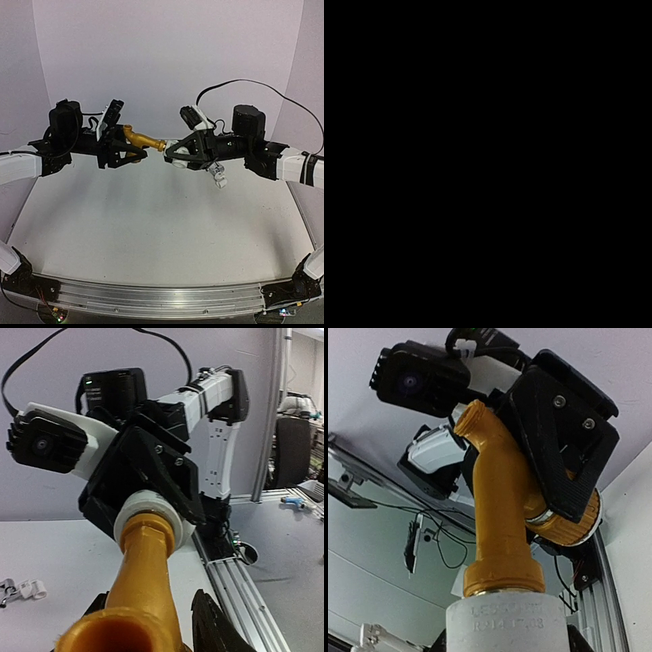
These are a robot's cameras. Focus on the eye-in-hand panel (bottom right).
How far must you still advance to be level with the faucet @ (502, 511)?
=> Still 2.5 cm.
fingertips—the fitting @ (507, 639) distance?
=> I estimate 3.2 cm.
